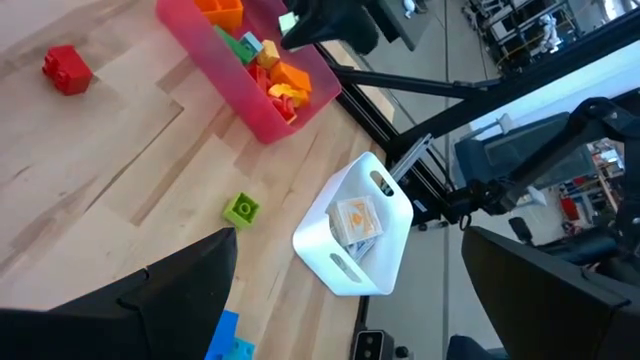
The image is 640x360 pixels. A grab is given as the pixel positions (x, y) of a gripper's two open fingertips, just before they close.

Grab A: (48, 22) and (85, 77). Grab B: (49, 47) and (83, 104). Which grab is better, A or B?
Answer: B

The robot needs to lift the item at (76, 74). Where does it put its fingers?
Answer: [[26, 90], [100, 67]]

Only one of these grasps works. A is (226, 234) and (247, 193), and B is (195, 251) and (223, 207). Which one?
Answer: A

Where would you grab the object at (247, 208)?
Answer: [[218, 199], [255, 225]]

